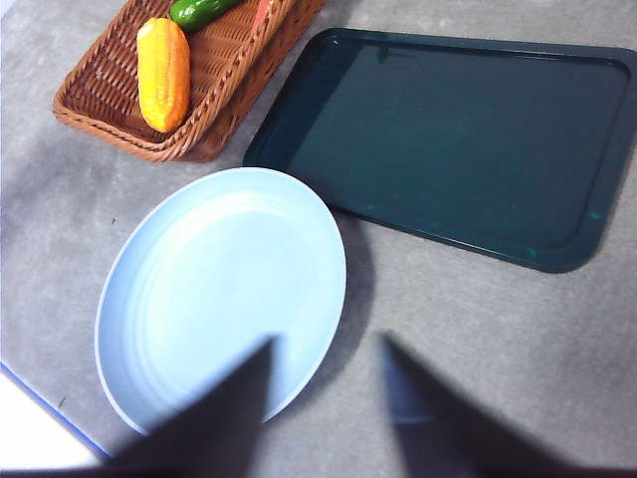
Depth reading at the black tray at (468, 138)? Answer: The camera is 31.5 cm from the black tray at (468, 138).
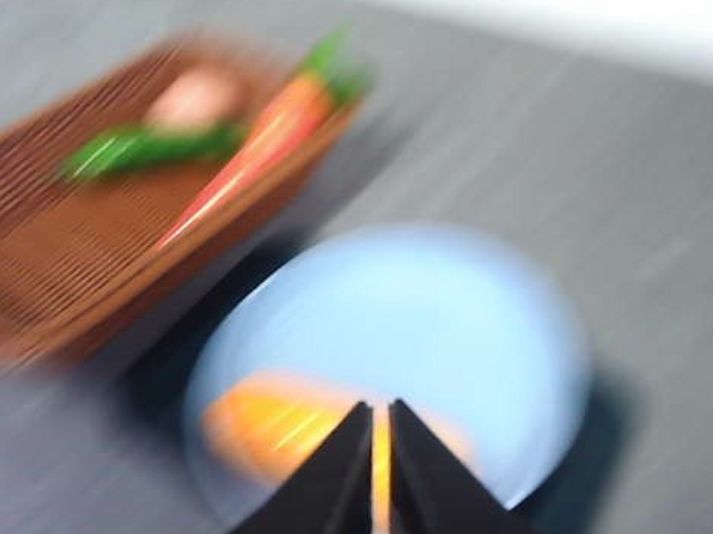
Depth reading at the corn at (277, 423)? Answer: The camera is 34.5 cm from the corn at (277, 423).
